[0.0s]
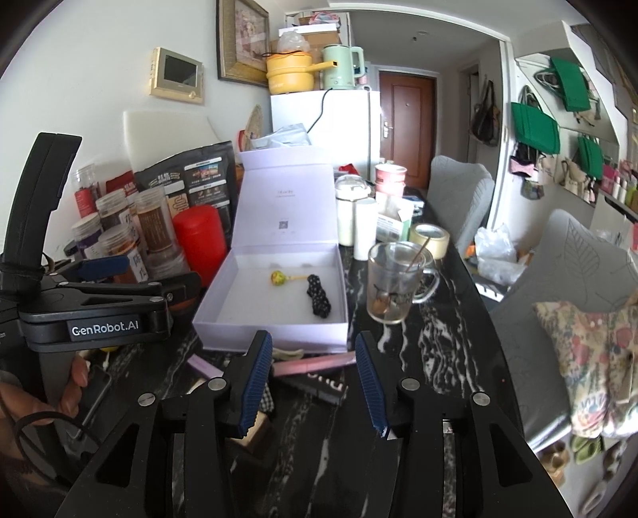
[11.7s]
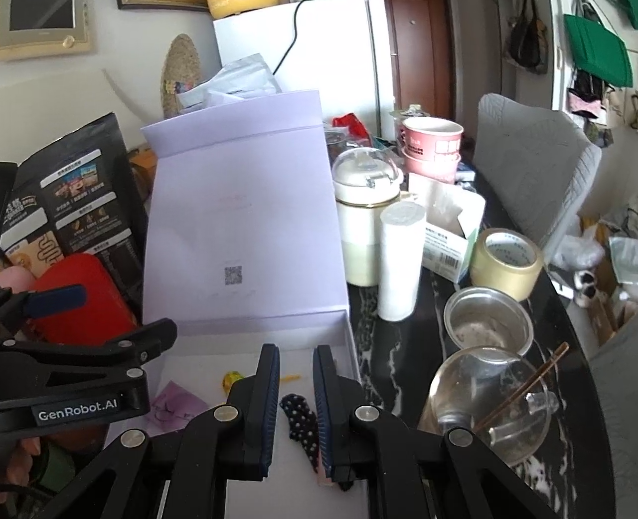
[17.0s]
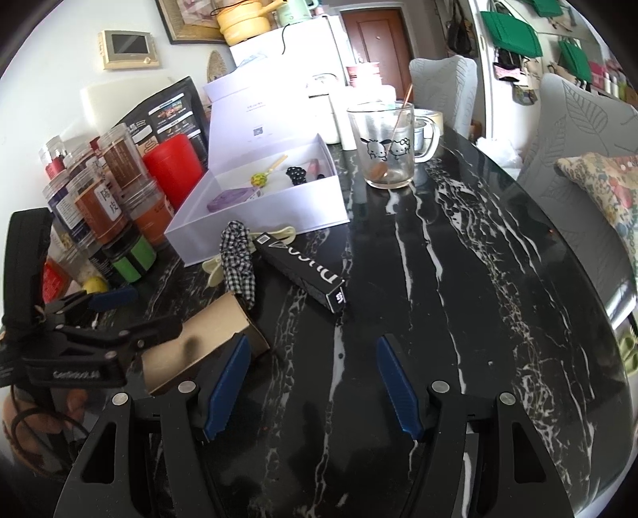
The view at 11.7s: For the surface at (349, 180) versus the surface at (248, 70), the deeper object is the surface at (248, 70).
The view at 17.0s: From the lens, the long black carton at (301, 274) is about 0.199 m away.
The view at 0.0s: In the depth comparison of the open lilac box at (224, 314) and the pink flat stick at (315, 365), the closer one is the pink flat stick.
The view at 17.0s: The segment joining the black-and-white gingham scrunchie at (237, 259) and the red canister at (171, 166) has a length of 0.267 m.
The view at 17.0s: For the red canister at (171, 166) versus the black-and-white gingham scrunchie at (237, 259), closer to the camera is the black-and-white gingham scrunchie.
